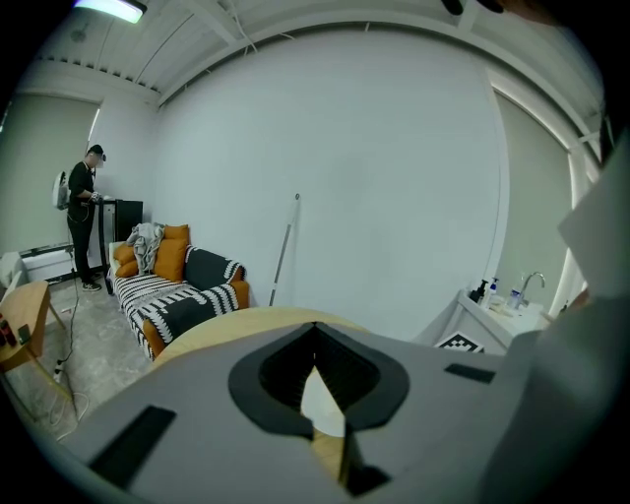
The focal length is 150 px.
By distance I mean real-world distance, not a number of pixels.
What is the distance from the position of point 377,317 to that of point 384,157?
2.825 ft

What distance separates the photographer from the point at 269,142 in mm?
784

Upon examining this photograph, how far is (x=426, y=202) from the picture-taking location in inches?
24.07

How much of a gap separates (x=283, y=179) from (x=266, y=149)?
254mm

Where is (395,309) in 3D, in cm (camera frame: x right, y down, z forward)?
(44.6, 32.6, 73.7)

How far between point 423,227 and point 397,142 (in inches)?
18.01

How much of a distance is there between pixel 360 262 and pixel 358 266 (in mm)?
24

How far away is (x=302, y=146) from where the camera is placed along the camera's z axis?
736 millimetres

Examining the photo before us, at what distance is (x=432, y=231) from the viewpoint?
62.5 centimetres

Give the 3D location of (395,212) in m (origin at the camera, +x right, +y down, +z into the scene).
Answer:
(0.394, -0.192, 0.666)

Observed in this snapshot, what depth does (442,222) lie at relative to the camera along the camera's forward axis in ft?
1.976

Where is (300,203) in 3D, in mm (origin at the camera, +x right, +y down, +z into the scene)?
(-79, -264, 793)

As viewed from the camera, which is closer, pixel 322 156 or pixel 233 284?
pixel 322 156

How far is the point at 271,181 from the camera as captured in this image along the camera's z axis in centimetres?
82.1

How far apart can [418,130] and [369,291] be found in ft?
2.989

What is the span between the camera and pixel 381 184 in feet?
2.173

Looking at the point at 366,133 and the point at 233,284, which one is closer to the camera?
the point at 366,133

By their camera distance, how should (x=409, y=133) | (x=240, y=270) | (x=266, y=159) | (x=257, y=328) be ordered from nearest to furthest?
(x=257, y=328) < (x=409, y=133) < (x=266, y=159) < (x=240, y=270)

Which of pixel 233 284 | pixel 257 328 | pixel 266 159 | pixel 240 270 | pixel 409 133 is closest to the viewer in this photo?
pixel 257 328

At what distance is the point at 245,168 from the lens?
85.8cm

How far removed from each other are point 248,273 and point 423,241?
1.081m

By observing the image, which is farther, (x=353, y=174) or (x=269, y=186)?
(x=269, y=186)

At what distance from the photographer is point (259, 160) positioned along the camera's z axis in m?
0.822
